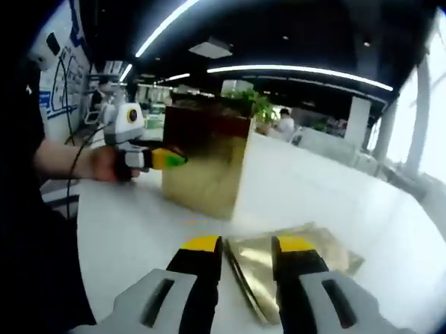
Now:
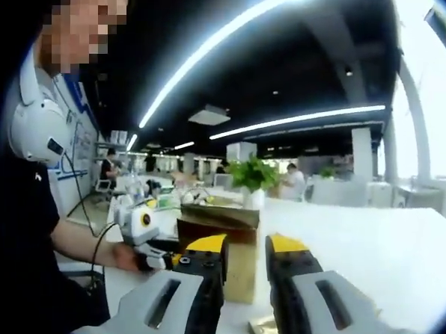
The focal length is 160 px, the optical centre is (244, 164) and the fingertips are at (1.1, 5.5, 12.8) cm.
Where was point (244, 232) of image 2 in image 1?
[236, 122]
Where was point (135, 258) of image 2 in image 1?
[114, 161]
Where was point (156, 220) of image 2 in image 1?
[142, 119]
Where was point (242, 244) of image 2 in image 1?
[230, 138]
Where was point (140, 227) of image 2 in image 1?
[125, 123]
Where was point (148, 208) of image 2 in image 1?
[137, 105]
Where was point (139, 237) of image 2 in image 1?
[122, 133]
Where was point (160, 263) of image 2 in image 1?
[139, 159]
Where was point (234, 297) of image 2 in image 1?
[212, 209]
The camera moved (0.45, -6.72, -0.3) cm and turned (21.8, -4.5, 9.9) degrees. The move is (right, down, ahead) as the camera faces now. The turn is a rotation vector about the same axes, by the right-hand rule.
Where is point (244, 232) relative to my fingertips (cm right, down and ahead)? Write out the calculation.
Same point in image 1: (236, 122)
Lens distortion: too large to triangulate
Depth by eye ≈ 19.7 cm
Right of the camera ≈ 0.0 cm
Down from the camera ≈ 9.0 cm
Offset = (right, down, depth) - fingertips = (0.0, 9.0, 19.7) - (1.1, 5.5, 12.8) = (-1.1, 3.5, 6.9) cm
Between the fingers? no
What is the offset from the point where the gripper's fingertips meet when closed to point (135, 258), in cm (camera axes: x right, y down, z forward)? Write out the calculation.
Same point in image 1: (114, 161)
Lens distortion: too large to triangulate
Depth by eye ≈ 20.5 cm
Right of the camera ≈ -20.4 cm
Down from the camera ≈ 17.5 cm
Offset = (right, down, depth) - fingertips = (-20.4, 17.5, 20.5) - (1.1, 5.5, 12.8) = (-21.5, 12.0, 7.7) cm
Between the fingers? no
